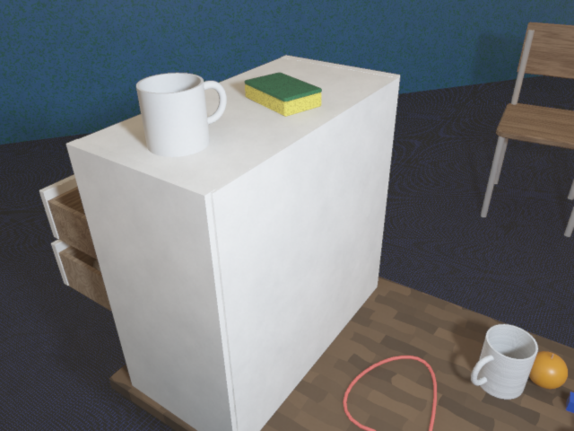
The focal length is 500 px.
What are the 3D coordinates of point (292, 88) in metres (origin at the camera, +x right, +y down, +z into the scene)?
(0.009, -0.188, 0.742)

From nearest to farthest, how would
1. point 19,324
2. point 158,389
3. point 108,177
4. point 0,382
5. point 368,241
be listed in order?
1. point 108,177
2. point 158,389
3. point 368,241
4. point 0,382
5. point 19,324

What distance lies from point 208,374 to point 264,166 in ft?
1.052

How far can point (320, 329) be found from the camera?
0.922 m

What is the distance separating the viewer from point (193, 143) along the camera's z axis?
24.27 inches

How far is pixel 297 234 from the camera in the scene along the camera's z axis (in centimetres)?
73.1

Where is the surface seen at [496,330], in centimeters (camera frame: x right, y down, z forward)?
(37.5, 20.6, 89.4)

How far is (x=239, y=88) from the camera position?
833 mm

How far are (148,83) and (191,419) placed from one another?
1.778 ft

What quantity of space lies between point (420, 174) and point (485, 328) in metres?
1.959

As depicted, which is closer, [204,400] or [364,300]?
[204,400]

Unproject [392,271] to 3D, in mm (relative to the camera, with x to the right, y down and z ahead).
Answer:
(453, 241, 2150)

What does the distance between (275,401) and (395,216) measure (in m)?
1.784

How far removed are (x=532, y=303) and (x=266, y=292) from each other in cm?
162.5

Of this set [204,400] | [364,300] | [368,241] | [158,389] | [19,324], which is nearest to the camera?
[204,400]

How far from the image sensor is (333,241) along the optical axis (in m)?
0.848

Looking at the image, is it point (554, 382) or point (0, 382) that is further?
point (0, 382)

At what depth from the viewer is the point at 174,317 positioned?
2.292 ft

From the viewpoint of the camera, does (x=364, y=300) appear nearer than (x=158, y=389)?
No

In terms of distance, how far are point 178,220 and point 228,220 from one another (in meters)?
0.060

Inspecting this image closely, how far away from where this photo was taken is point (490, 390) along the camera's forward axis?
880mm

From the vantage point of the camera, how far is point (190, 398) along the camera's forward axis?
31.10 inches

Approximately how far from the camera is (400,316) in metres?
1.050
